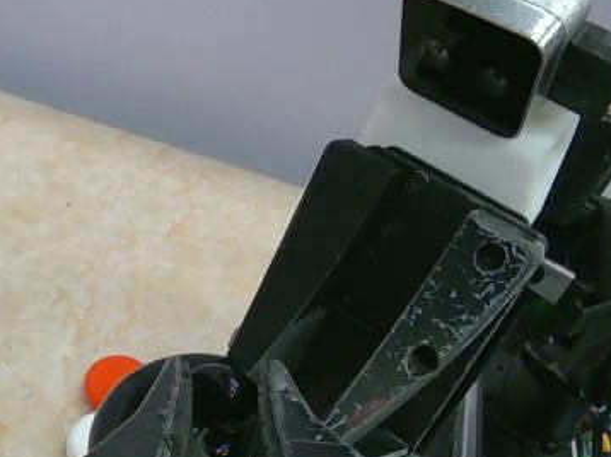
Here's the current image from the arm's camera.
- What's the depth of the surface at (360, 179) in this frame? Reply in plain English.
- The surface at (360, 179) is at a depth of 196 mm.
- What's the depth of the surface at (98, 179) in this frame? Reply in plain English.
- The surface at (98, 179) is at a depth of 671 mm.
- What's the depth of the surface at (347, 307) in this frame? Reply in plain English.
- The surface at (347, 307) is at a depth of 211 mm.
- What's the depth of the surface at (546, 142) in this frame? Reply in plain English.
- The surface at (546, 142) is at a depth of 201 mm.
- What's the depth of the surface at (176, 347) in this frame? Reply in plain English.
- The surface at (176, 347) is at a depth of 507 mm.
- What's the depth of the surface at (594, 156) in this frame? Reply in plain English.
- The surface at (594, 156) is at a depth of 257 mm.
